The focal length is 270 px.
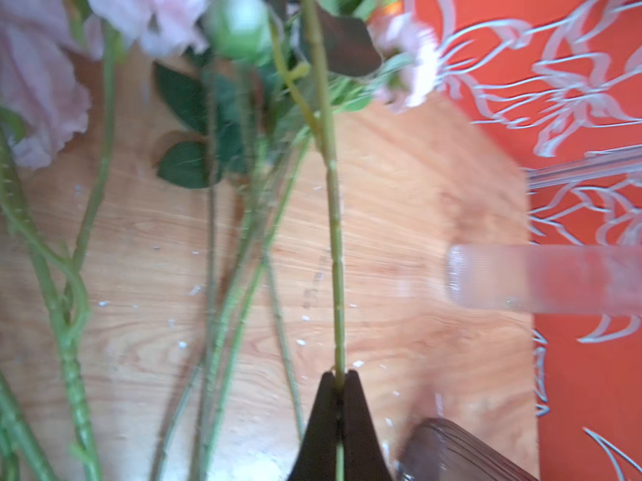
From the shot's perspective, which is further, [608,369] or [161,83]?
[608,369]

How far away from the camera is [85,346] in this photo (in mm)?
153

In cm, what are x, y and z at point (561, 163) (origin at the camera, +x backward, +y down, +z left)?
(-58.8, -16.8, -56.2)

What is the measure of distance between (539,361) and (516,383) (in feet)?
0.621

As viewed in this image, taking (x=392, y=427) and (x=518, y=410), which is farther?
(x=518, y=410)

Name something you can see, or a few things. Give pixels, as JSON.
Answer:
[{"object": "thin green stem", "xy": [335, 267]}]

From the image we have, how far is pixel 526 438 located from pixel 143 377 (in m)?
0.656

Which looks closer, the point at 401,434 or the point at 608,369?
the point at 401,434

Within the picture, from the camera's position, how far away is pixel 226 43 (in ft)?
0.512

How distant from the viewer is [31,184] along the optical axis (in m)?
0.144

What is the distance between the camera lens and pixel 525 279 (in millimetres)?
299

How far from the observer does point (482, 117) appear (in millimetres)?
471

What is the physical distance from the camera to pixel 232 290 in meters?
0.197

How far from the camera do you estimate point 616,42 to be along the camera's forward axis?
1.019 feet

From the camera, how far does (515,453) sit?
1.528 feet

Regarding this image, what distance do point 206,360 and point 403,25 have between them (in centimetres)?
27.3

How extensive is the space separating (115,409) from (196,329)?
52 millimetres

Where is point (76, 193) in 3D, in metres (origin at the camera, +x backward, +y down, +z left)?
(-0.154, -0.024, 0.131)
